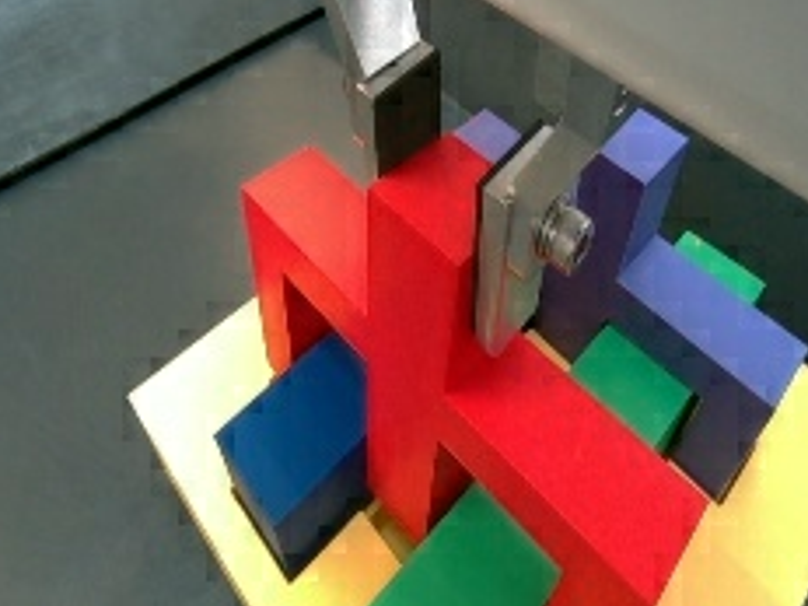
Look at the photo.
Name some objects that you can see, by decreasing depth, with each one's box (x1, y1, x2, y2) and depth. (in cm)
- purple block: [455, 109, 521, 165], 24.1 cm
- green block: [675, 231, 766, 305], 23.8 cm
- green block: [570, 326, 693, 452], 20.4 cm
- purple block: [619, 238, 808, 410], 19.9 cm
- blue block: [616, 238, 808, 501], 18.8 cm
- purple block: [535, 109, 686, 361], 18.8 cm
- blue block: [217, 333, 371, 578], 18.5 cm

